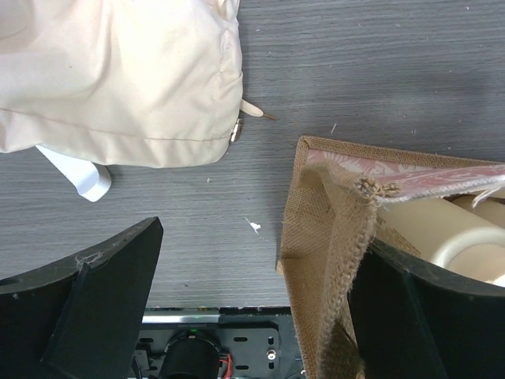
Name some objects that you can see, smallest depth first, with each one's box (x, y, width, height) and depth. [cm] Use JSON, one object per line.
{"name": "cream plastic bottle", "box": [377, 198, 128, 87], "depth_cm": 21.0}
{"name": "beige cloth bag", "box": [0, 0, 242, 167], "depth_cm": 24.9}
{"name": "cream plastic bottle", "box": [453, 196, 52, 32], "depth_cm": 27.5}

